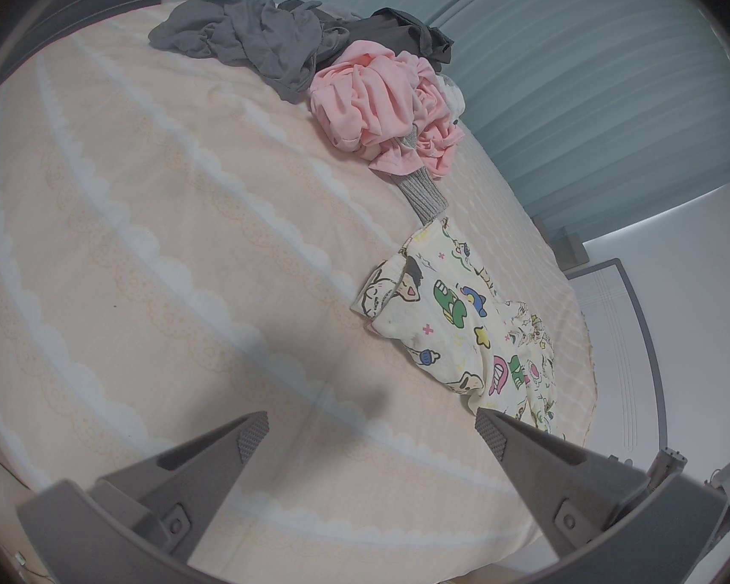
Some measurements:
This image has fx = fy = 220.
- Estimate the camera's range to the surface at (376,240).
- 21.4 centimeters
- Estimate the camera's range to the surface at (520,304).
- 33.1 centimeters
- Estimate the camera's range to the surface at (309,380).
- 13.3 centimeters
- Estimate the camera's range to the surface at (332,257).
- 17.6 centimeters
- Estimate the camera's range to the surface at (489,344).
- 20.4 centimeters
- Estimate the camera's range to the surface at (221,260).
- 12.3 centimeters
